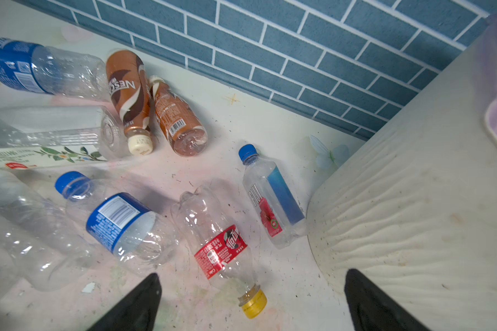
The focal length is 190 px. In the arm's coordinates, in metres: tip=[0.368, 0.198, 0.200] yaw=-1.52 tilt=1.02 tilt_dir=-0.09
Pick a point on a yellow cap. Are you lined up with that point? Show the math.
Yellow cap: at (253, 304)
Spot straight below the gripper: (217, 289)
Gap right in the image ≈ 0.038 m
Gap up in the image ≈ -0.015 m
Image right, in the arm's axes = (cos(yaw), sin(yaw)) = (cos(-1.52), sin(-1.52)) = (0.051, -0.999)
Image up, in the arm's axes = (-sin(yaw), cos(yaw)) = (0.999, 0.051)
Move = gap right × image right + gap up × image up = 0.038 × (0.051, -0.999) + (-0.015) × (0.999, 0.051) = (-0.013, -0.039) m
Target = tip + move = (0.368, 0.198) + (-0.013, -0.039) = (0.355, 0.159) m
Distance to move = √((-0.013)² + (-0.039)²) = 0.041 m
Lined up (within 0.02 m)? 0.041 ≥ 0.02, so no
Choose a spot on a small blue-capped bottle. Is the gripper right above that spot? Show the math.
Small blue-capped bottle: at (274, 198)
Spot straight below the gripper: (217, 289)
Gap right in the image ≈ 0.074 m
Gap up in the image ≈ 0.110 m
Image right, in the arm's axes = (cos(yaw), sin(yaw)) = (cos(-1.52), sin(-1.52)) = (0.051, -0.999)
Image up, in the arm's axes = (-sin(yaw), cos(yaw)) = (0.999, 0.051)
Move = gap right × image right + gap up × image up = 0.074 × (0.051, -0.999) + 0.110 × (0.999, 0.051) = (0.114, -0.068) m
Target = tip + move = (0.368, 0.198) + (0.114, -0.068) = (0.482, 0.130) m
Distance to move = √(0.114² + (-0.068)²) = 0.133 m
Lined up (within 0.02 m)? 0.133 ≥ 0.02, so no
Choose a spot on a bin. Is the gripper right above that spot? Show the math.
Bin: at (412, 201)
Spot straight below the gripper: (217, 289)
Gap right in the image ≈ 0.162 m
Gap up in the image ≈ 0.063 m
Image right, in the arm's axes = (cos(yaw), sin(yaw)) = (cos(-1.52), sin(-1.52)) = (0.051, -0.999)
Image up, in the arm's axes = (-sin(yaw), cos(yaw)) = (0.999, 0.051)
Move = gap right × image right + gap up × image up = 0.162 × (0.051, -0.999) + 0.063 × (0.999, 0.051) = (0.071, -0.159) m
Target = tip + move = (0.368, 0.198) + (0.071, -0.159) = (0.439, 0.039) m
Distance to move = √(0.071² + (-0.159)²) = 0.174 m
Lined up (within 0.02 m)? 0.174 ≥ 0.02, so no
